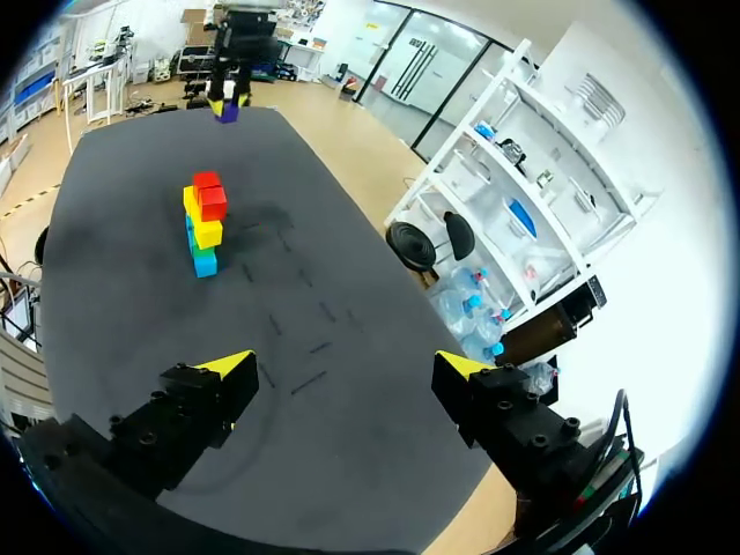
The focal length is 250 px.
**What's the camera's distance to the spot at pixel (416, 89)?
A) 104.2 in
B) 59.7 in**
A

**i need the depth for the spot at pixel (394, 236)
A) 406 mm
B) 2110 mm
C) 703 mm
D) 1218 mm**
D

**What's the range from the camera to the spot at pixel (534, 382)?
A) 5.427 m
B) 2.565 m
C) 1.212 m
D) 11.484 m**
C

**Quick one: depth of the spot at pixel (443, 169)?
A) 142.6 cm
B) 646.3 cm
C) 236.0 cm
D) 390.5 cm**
A

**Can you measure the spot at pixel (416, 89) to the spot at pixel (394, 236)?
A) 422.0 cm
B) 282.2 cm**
B

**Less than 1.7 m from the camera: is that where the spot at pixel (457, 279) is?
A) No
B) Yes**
B

